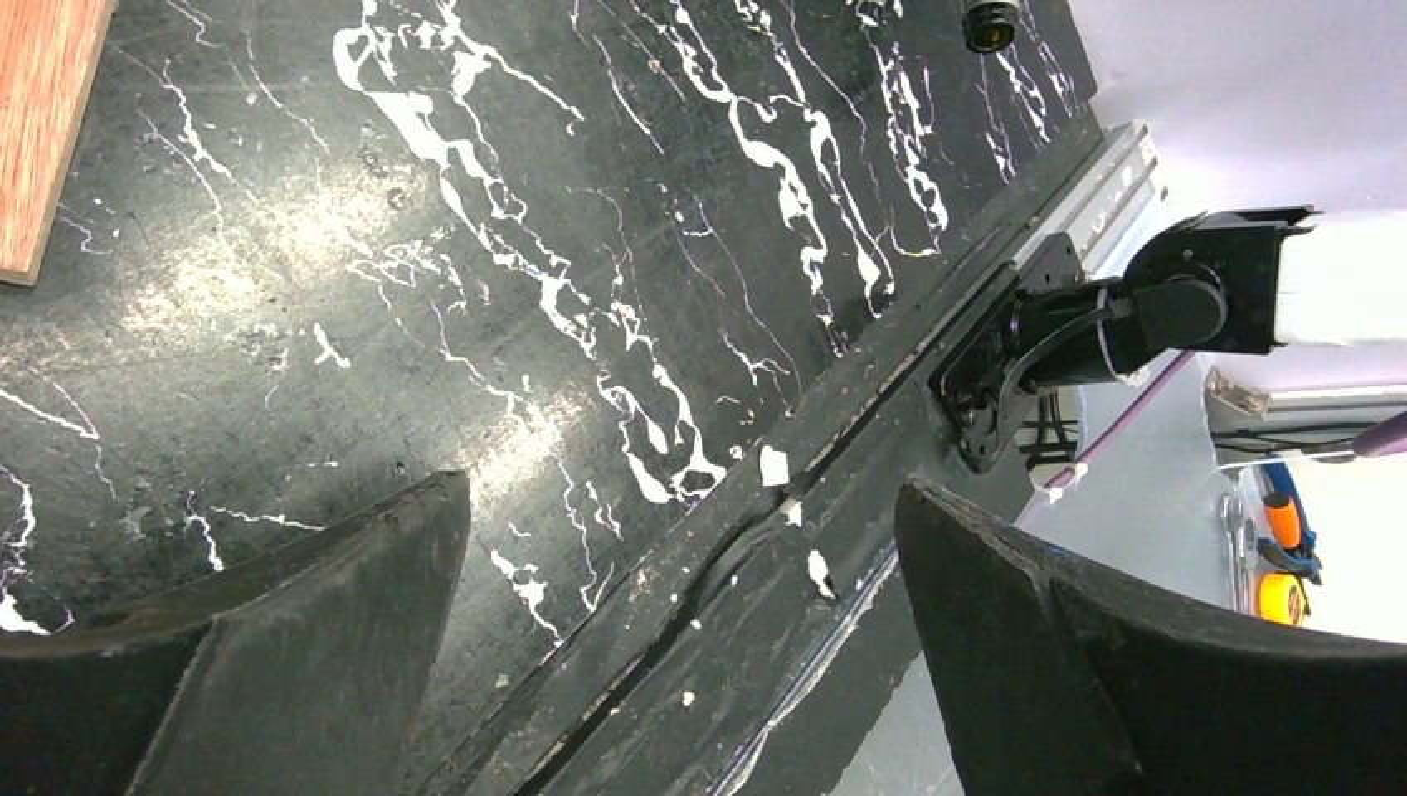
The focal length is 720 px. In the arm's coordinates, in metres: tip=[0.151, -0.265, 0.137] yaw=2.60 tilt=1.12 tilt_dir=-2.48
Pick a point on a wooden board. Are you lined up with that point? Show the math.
Wooden board: pixel (37, 116)
Going straight down, the gripper lands at: (466, 490)
Offset right in the image: about -0.118 m
Offset up in the image: about 0.092 m
Image right, in the arm's axes = (cos(yaw), sin(yaw)) = (cos(2.60), sin(2.60)) = (-0.857, 0.516)
Image up, in the arm's axes = (-sin(yaw), cos(yaw)) = (-0.516, -0.857)
Move = offset right * image right + offset up * image up = -0.118 * (-0.857, 0.516) + 0.092 * (-0.516, -0.857) = (0.054, -0.140) m
New position = tip + move = (0.151, -0.265) + (0.054, -0.140) = (0.205, -0.405) m
Length of the move = sqrt(0.054^2 + (-0.140)^2) = 0.150 m
Lined up (within 0.02 m)? 0.150 >= 0.02, so no
